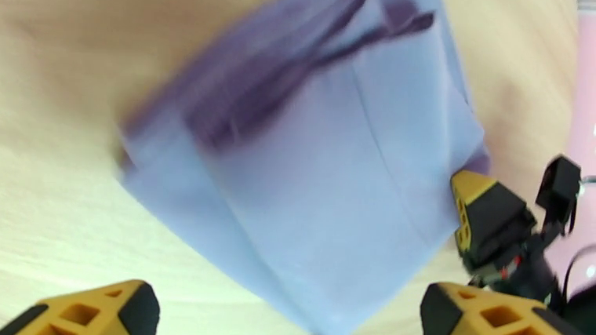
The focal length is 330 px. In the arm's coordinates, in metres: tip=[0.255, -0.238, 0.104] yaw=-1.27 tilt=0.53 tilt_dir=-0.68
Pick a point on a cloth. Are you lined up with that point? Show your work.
Cloth: at (300, 154)
Going straight down, the gripper lands at: (212, 201)
Gap right in the picture ~ 0.051 m
Gap up in the picture ~ 0.023 m
Picture right, in the arm's axes = (cos(yaw), sin(yaw)) = (cos(-1.27), sin(-1.27)) = (0.296, -0.955)
Picture up, in the arm's axes = (-sin(yaw), cos(yaw)) = (0.955, 0.296)
Move = gap right * picture right + gap up * picture up = 0.051 * (0.296, -0.955) + 0.023 * (0.955, 0.296) = (0.037, -0.042) m
Goal = tip + move = (0.255, -0.238) + (0.037, -0.042) = (0.292, -0.280) m
Length of the move = sqrt(0.037**2 + (-0.042)**2) = 0.056 m
Lined up (within 0.02 m)? 0.056 >= 0.02, so no
